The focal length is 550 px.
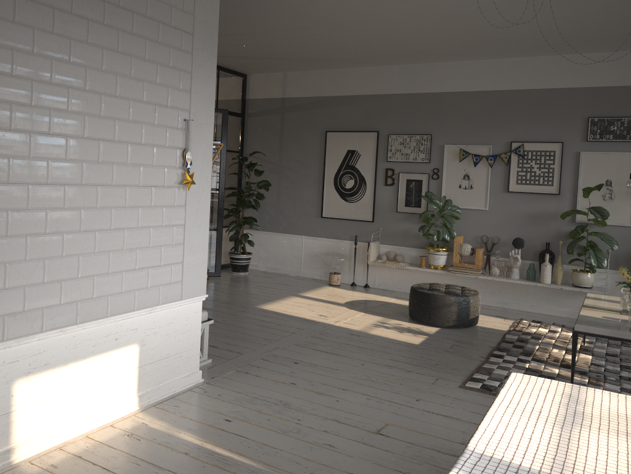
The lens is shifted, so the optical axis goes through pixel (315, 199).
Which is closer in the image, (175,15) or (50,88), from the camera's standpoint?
(50,88)

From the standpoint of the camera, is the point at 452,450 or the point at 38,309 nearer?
the point at 38,309

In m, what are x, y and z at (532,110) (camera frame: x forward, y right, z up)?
(6.44, 2.57, 1.05)

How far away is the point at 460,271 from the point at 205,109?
4.14 meters

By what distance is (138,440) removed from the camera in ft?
9.33

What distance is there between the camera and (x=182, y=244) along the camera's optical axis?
11.4 ft

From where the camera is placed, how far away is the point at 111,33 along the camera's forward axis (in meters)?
2.88

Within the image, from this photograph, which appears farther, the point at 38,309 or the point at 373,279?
the point at 373,279

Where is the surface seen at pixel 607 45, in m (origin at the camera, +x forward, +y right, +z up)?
(5.77, 3.09, 1.63)

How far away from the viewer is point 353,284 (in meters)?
7.43

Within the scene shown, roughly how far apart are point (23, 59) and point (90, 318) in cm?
133

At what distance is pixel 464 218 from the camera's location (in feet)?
22.4

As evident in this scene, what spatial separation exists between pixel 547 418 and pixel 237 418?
2.10 m

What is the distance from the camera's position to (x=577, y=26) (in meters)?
5.19

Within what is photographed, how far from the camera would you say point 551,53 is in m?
6.23

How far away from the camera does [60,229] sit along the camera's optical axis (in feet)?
8.83

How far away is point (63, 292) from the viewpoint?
273 cm

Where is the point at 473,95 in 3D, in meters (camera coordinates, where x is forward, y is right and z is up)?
(6.78, 1.97, 1.30)

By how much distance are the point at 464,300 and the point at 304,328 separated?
1.63 meters

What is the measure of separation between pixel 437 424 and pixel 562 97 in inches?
176

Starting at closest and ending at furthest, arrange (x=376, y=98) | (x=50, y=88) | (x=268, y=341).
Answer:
(x=50, y=88), (x=268, y=341), (x=376, y=98)

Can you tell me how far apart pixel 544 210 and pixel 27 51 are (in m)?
5.63

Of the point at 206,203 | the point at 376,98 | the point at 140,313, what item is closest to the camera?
the point at 140,313
